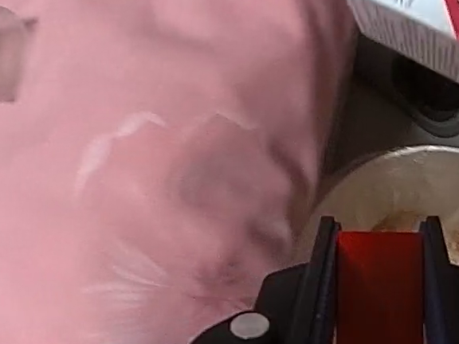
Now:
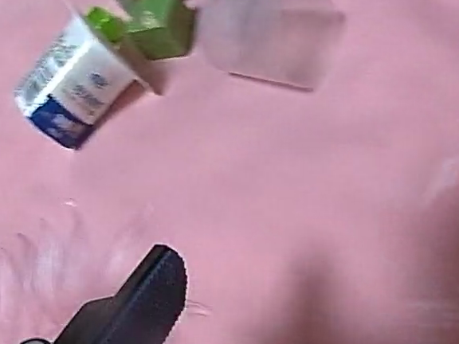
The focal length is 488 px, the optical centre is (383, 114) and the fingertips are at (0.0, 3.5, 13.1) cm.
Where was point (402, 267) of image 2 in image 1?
[68, 253]
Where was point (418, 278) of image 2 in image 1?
[83, 262]
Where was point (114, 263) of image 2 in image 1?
out of view
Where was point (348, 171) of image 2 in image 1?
[29, 170]
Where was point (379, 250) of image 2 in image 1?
[49, 239]
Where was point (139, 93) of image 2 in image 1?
out of view
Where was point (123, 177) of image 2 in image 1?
out of view
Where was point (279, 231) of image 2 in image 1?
out of view
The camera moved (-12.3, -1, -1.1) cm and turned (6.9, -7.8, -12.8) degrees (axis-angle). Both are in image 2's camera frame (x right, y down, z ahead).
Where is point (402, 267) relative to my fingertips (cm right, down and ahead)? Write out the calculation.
In image 1: (68, 253)
Lens distortion: too large to triangulate
Depth ≈ 18.1 cm
Right of the camera ≈ 0.7 cm
Down from the camera ≈ 5.9 cm
From the fingertips = (right, down, depth) − fingertips = (0.7, 5.9, 18.1) − (0.0, 3.5, 13.1) = (0.7, 2.4, 5.0) cm
Would closing now pinch that exact spot? no
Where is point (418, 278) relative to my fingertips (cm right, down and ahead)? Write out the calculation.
In image 1: (83, 262)
Lens distortion: too large to triangulate
Depth ≈ 17.9 cm
Right of the camera ≈ 1.4 cm
Down from the camera ≈ 6.3 cm
From the fingertips = (right, down, depth) − fingertips = (1.4, 6.3, 17.9) − (0.0, 3.5, 13.1) = (1.4, 2.8, 4.8) cm
Would closing now pinch that exact spot? no
